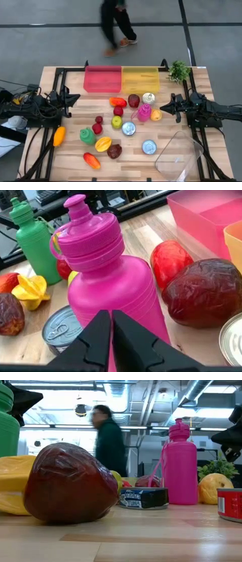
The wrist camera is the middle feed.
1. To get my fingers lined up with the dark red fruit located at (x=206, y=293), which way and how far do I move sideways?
0.114 meters right.
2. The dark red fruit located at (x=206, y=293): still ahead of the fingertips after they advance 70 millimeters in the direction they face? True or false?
True.
